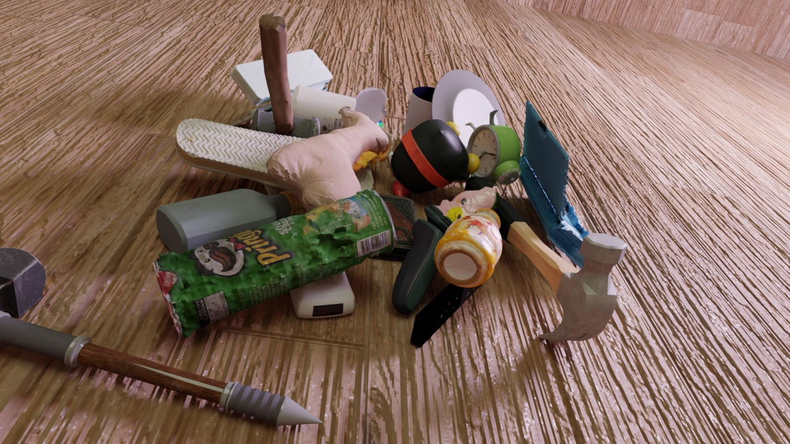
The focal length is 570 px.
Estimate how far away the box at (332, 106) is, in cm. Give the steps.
Opposite edges: (292, 109), (385, 110)
Physical span ≈ 15.0 cm
Apparent span = √((385 − 292)² + (110 − 109)²) = 93 px
Distance = focal length × physical span ÷ apparent span = 570 × 15.0 ÷ 93 = 91.9 cm
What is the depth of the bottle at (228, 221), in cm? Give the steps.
Opposite edges: (158, 231), (298, 201)
Physical span ≈ 16.2 cm
Apparent span = √((298 − 158)² + (231 − 201)²) = 143 px
Distance = focal length × physical span ÷ apparent span = 570 × 16.2 ÷ 143 = 64.6 cm
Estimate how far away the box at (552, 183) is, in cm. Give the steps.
Opposite edges: (528, 100), (568, 258)
Physical span ≈ 21.7 cm
Apparent span = √((568 − 528)² + (258 − 100)²) = 163 px
Distance = focal length × physical span ÷ apparent span = 570 × 21.7 ÷ 163 = 75.9 cm
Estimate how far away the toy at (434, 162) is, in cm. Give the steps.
Opposite edges: (390, 160), (479, 160)
Physical span ≈ 12.5 cm
Apparent span = 479 − 390 = 89 px
Distance = focal length × physical span ÷ apparent span = 570 × 12.5 ÷ 89 = 80.1 cm
